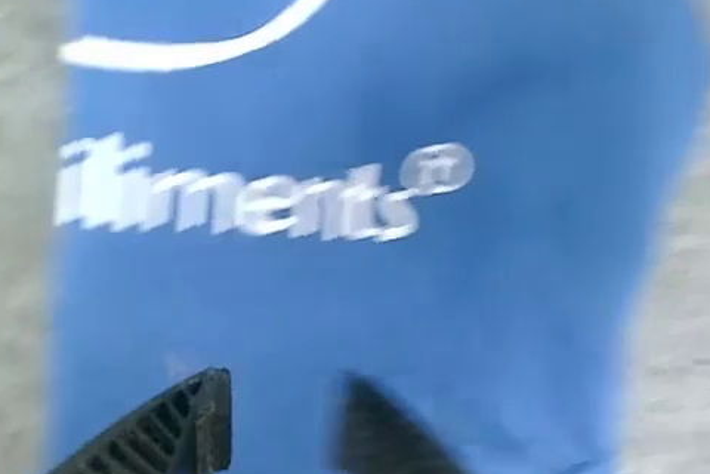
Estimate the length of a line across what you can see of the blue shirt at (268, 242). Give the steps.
Physical size ≈ 16.0 cm
Edges: (56, 236), (649, 254)
Size in the image = √((649 - 56)² + (254 - 236)²) = 593 px
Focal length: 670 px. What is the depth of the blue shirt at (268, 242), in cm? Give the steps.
Depth = focal length · physical size / size in the image = 670 · 16.0 / 593 = 18.1 cm
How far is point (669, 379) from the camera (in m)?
0.22
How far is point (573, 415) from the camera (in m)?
0.18
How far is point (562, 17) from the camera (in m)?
0.17
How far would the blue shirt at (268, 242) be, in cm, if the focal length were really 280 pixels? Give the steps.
Depth = focal length · physical size / size in the image = 280 · 16.0 / 593 = 7.6 cm
